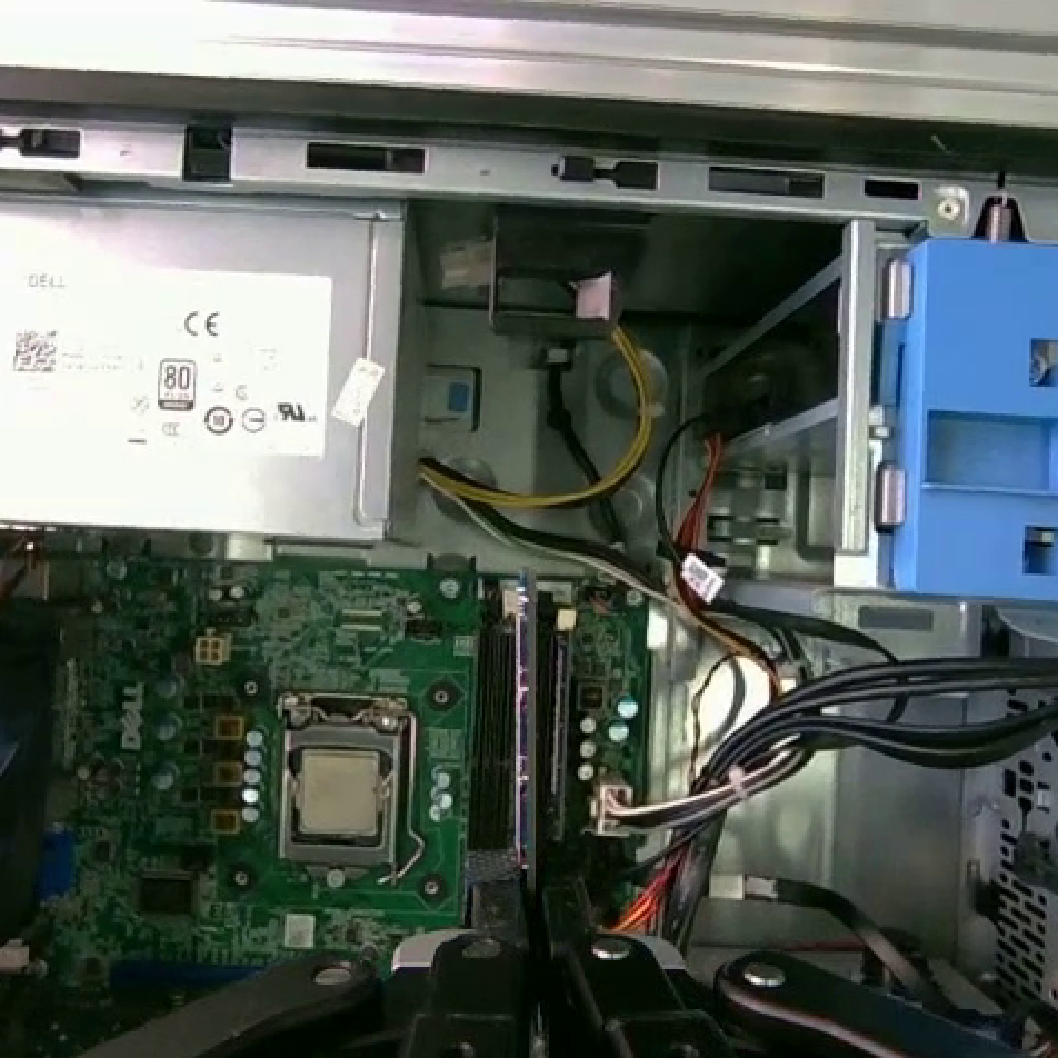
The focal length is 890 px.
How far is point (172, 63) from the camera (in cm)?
19.1
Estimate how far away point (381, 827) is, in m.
0.340
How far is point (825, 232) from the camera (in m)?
0.212
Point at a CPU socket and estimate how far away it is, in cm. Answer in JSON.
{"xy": [341, 790], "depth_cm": 34.0}
